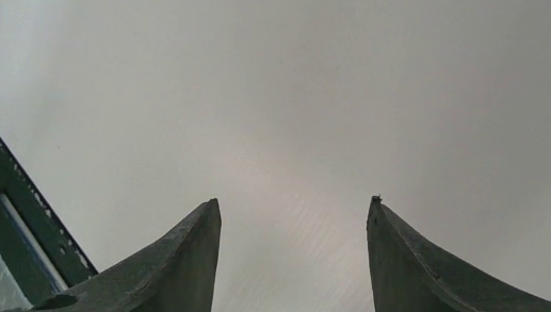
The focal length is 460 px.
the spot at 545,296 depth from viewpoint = 24.1 cm
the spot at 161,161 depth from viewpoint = 41.0 cm
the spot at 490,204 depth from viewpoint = 25.4 cm
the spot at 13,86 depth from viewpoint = 55.0 cm
